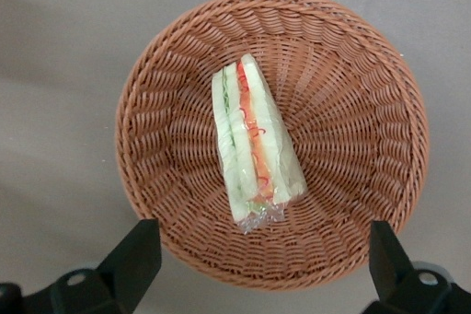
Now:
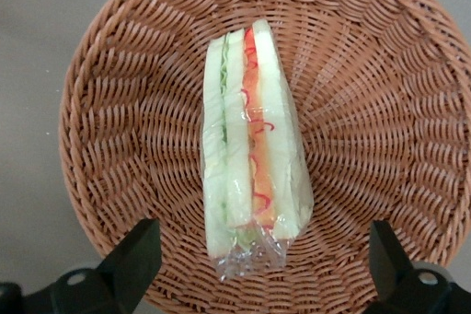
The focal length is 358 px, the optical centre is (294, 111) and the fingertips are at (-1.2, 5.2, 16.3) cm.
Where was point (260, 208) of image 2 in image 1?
[263, 185]
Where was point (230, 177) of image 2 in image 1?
[240, 168]
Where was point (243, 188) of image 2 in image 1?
[249, 174]
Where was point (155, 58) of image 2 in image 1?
[174, 93]
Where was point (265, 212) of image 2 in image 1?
[266, 187]
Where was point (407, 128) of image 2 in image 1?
[370, 114]
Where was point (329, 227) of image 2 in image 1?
[325, 199]
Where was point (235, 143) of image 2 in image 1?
[240, 145]
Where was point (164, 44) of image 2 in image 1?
[179, 82]
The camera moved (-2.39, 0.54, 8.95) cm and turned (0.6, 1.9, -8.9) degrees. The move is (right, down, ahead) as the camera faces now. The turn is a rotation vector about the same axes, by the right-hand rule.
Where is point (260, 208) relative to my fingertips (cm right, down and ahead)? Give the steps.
Same point in image 1: (263, 185)
Lens distortion: small
With the camera's turn undone = (263, 185) rotated by (-0.6, -1.9, 8.9) degrees = (240, 183)
Disparity in y = 183 - 208 = -25 px
Pixels from centre = 183 - 111 = 72 px
Depth = (focal length · move down - pixels from centre · move ahead) / disparity = (358 · 0.54 - 72 · 8.95) / (-25) = (193.32 - 644.4) / (-25) = -451.08 / (-25) = 18.0 cm
Right of the camera = (x - centre x) · depth / focal length = (260 - 294) · 18.0 / 358 = -1.7 cm
Down from the camera = (y - centre y) · depth / focal length = (208 - 111) · 18.0 / 358 = 4.9 cm
Offset = (right, down, depth) - fingertips = (-1.7, 4.9, 18.0) - (-1.2, 5.2, 16.3) = (-0.5, -0.3, 1.7) cm
Would closing now pinch that exact spot? no
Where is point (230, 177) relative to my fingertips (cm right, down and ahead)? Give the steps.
Same point in image 1: (240, 168)
Lens distortion: small
With the camera's turn undone = (240, 168) rotated by (-0.6, -1.9, 8.9) degrees = (219, 162)
Disparity in y = 162 - 177 = -15 px
Pixels from centre = 162 - 111 = 51 px
Depth = (focal length · move down - pixels from centre · move ahead) / disparity = (358 · 0.54 - 51 · 8.95) / (-15) = (193.32 - 456.45) / (-15) = -263.13 / (-15) = 17.5 cm
Right of the camera = (x - centre x) · depth / focal length = (230 - 294) · 17.5 / 358 = -3.1 cm
Down from the camera = (y - centre y) · depth / focal length = (177 - 111) · 17.5 / 358 = 3.2 cm
Offset = (right, down, depth) - fingertips = (-3.1, 3.2, 17.5) - (-1.2, 5.2, 16.3) = (-1.9, -2.0, 1.2) cm
Would closing now pinch that exact spot? no
